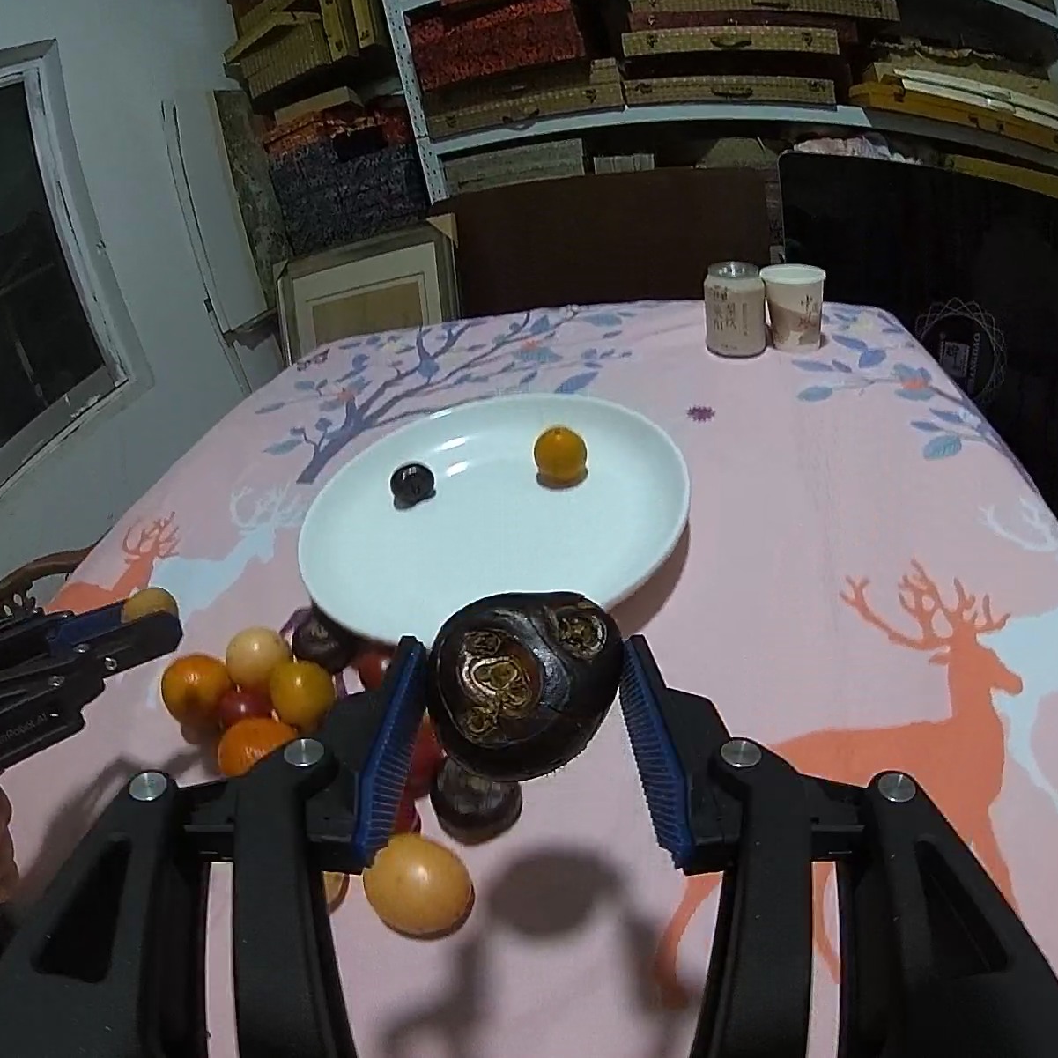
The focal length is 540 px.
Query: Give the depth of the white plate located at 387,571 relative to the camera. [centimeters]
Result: Around 34 cm
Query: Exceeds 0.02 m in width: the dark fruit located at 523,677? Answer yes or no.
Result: Yes
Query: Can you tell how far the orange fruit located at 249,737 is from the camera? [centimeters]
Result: Around 22 cm
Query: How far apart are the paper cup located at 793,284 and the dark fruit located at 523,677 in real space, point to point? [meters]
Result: Around 0.52 m
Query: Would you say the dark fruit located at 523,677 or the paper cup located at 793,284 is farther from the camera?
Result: The paper cup
